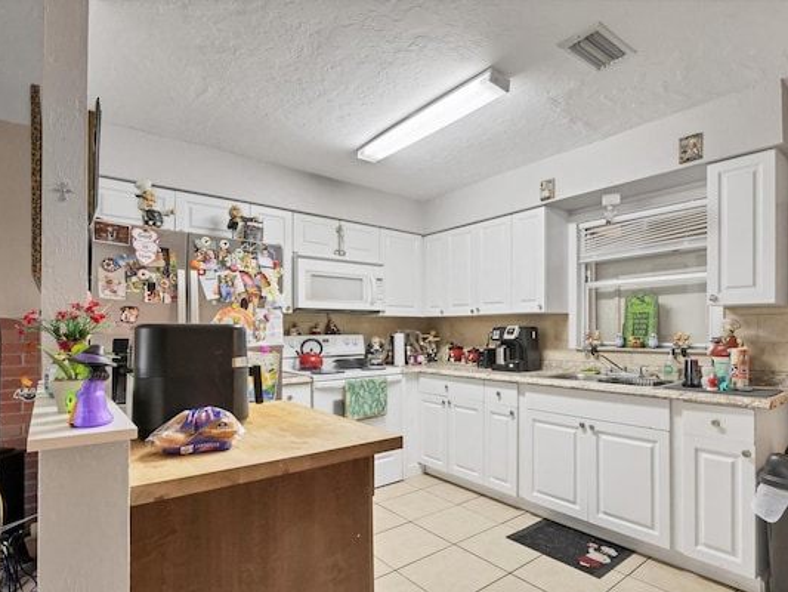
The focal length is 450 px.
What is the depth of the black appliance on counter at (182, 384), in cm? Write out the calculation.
Endpoints: (132, 381), (248, 381)
True size ≈ 29.0 cm
Size in pixels = 248 − 132 = 116 px
Distance = focal length × true size ÷ size in pixels = 450 × 29.0 ÷ 116 = 112.5 cm
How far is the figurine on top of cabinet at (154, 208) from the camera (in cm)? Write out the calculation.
Endpoints: (136, 182), (168, 218)
True size ≈ 24.2 cm
Size in pixels = √((168 − 136)² + (218 − 182)²) = 48 px
Distance = focal length × true size ÷ size in pixels = 450 × 24.2 ÷ 48 = 226.9 cm
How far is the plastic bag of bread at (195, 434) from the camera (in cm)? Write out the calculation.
Endpoints: (146, 439), (244, 428)
True size ≈ 21.8 cm
Size in pixels = √((244 − 146)² + (439 − 428)²) = 99 px
Distance = focal length × true size ÷ size in pixels = 450 × 21.8 ÷ 99 = 99.1 cm
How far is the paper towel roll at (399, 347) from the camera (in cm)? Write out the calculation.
Endpoints: (398, 331), (399, 366)
True size ≈ 30.9 cm
Size in pixels = √((399 − 398)² + (366 − 331)²) = 35 px
Distance = focal length × true size ÷ size in pixels = 450 × 30.9 ÷ 35 = 397.3 cm
